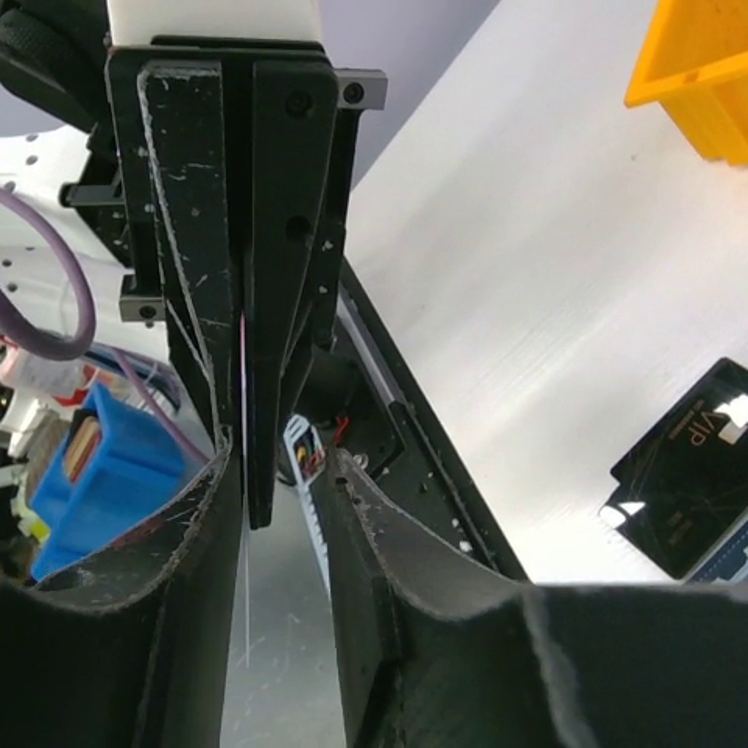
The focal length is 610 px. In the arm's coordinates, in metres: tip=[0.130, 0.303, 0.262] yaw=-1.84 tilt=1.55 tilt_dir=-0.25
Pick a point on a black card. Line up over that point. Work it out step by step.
Black card: at (720, 448)
Going straight down, the gripper lands at: (702, 644)
Gap right in the picture: about 0.045 m
Gap up in the picture: about 0.082 m
Picture right, in the arm's axes = (cos(yaw), sin(yaw)) = (cos(-1.84), sin(-1.84)) = (-0.266, -0.964)
Picture up, in the arm's axes = (-sin(yaw), cos(yaw)) = (0.964, -0.266)
Move = gap right * picture right + gap up * picture up = 0.045 * (-0.266, -0.964) + 0.082 * (0.964, -0.266) = (0.067, -0.065) m
Target = tip + move = (0.130, 0.303) + (0.067, -0.065) = (0.197, 0.238) m
Distance to move = sqrt(0.067^2 + (-0.065)^2) = 0.093 m
Lined up before the move (within 0.02 m)? 0.093 >= 0.02, so no
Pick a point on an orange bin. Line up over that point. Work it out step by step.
Orange bin: at (737, 108)
Going straight down, the gripper lands at: (702, 644)
Gap right in the picture: about 0.131 m
Gap up in the picture: about 0.225 m
Picture right, in the arm's axes = (cos(yaw), sin(yaw)) = (cos(-1.84), sin(-1.84)) = (-0.266, -0.964)
Picture up, in the arm's axes = (-sin(yaw), cos(yaw)) = (0.964, -0.266)
Move = gap right * picture right + gap up * picture up = 0.131 * (-0.266, -0.964) + 0.225 * (0.964, -0.266) = (0.182, -0.186) m
Target = tip + move = (0.130, 0.303) + (0.182, -0.186) = (0.312, 0.117) m
Distance to move = sqrt(0.182^2 + (-0.186)^2) = 0.260 m
Lined up before the move (within 0.02 m)? 0.260 >= 0.02, so no
